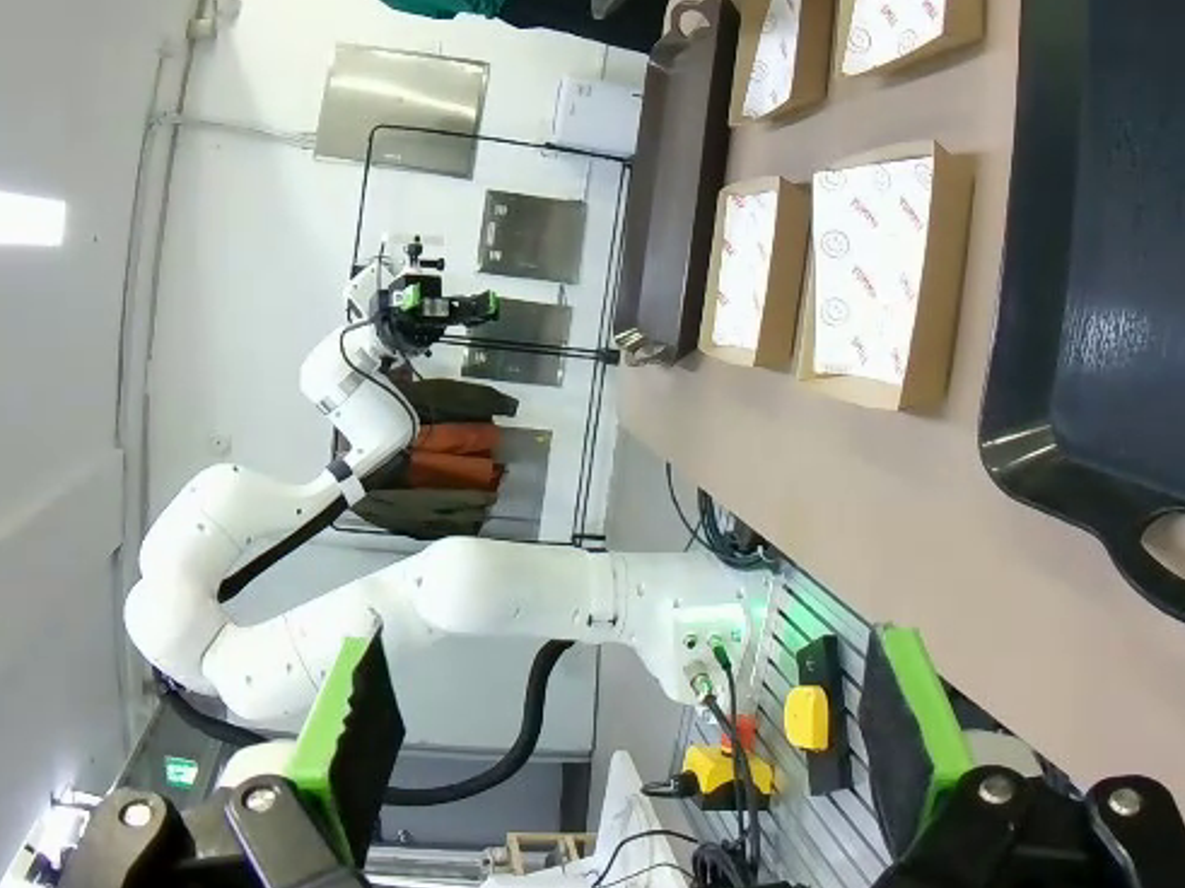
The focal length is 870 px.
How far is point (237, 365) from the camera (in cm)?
414.3
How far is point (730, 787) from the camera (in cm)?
89.0
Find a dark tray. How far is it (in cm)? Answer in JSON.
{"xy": [662, 215], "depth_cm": 101.1}
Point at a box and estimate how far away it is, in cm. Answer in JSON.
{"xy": [903, 324], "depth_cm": 46.6}
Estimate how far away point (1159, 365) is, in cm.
29.1
